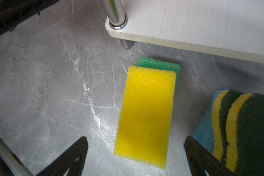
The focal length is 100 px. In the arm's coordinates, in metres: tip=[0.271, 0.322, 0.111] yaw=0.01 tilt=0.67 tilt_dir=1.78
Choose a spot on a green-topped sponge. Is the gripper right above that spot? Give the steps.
Green-topped sponge: at (160, 64)
Spot straight below the gripper: (140, 132)
Error right in the picture: about 0.031 m
Error up in the picture: about 0.092 m
Picture right, in the arm's axes = (cos(yaw), sin(yaw)) = (cos(0.01), sin(0.01)) = (1.000, 0.010)
Picture up, in the arm's axes = (-sin(yaw), cos(yaw)) = (-0.010, 1.000)
Move = error right * picture right + error up * picture up = 0.031 * (1.000, 0.010) + 0.092 * (-0.010, 1.000) = (0.030, 0.092) m
New position = tip + move = (0.271, 0.322) + (0.030, 0.092) = (0.301, 0.414) m
Distance to move = sqrt(0.030^2 + 0.092^2) = 0.097 m
Lined up (within 0.02 m)? 0.097 >= 0.02, so no
